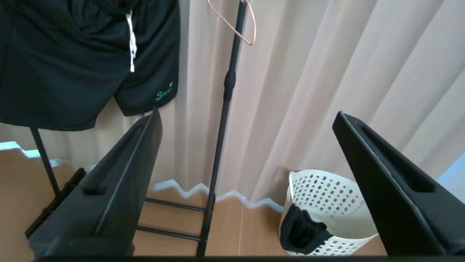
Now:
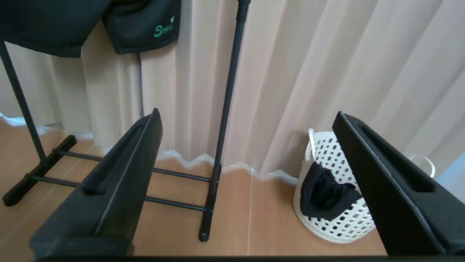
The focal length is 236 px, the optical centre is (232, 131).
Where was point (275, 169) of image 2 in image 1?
[264, 198]
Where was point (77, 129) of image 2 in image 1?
[85, 162]
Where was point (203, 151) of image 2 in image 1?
[199, 181]
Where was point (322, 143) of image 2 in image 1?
[303, 179]
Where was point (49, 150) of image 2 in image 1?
[62, 183]
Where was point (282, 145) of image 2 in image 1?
[269, 179]
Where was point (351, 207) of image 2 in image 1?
[323, 243]
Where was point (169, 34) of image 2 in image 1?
[168, 96]
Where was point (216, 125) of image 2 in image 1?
[211, 161]
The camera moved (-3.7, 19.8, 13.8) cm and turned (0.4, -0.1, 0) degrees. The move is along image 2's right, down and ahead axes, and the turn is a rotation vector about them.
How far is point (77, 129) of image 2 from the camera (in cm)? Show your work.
In image 1: (85, 162)
Lens distortion: small
With the camera's turn undone = (85, 162) rotated by (-0.4, 0.1, 0) degrees = (85, 164)
Parallax in y = 164 - 129 = 35 px
Pixels from centre = 164 - 131 = 33 px
Depth = (focal length * move down - pixels from centre * move ahead) / parallax = (236 * 19.8 - 33 * 13.8) / 35 = (4672.8 - 455.4) / 35 = 4217.4 / 35 = 120.5 cm
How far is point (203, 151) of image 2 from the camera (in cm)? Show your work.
In image 1: (199, 181)
Lens distortion: small
With the camera's turn undone = (199, 181) rotated by (-0.4, 0.1, 0) degrees = (199, 183)
Parallax in y = 183 - 151 = 32 px
Pixels from centre = 183 - 131 = 52 px
Depth = (focal length * move down - pixels from centre * move ahead) / parallax = (236 * 19.8 - 52 * 13.8) / 32 = (4672.8 - 717.6) / 32 = 3955.2 / 32 = 123.6 cm
